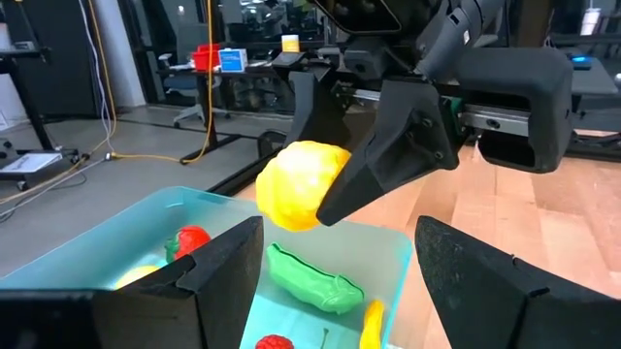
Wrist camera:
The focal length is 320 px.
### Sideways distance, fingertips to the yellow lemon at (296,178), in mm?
Best guess: 19 millimetres to the left.

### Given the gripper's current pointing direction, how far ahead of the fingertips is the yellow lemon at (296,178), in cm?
Close to 5.5 centimetres.

